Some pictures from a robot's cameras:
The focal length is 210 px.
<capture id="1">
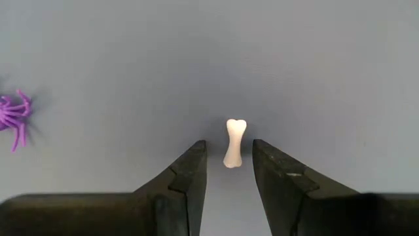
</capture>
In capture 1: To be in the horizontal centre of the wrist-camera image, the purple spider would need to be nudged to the right.
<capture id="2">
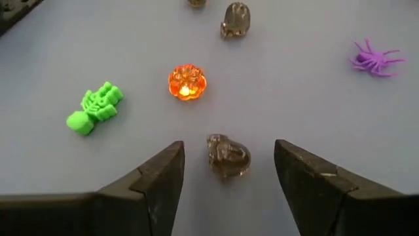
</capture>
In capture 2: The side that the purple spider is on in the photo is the right.
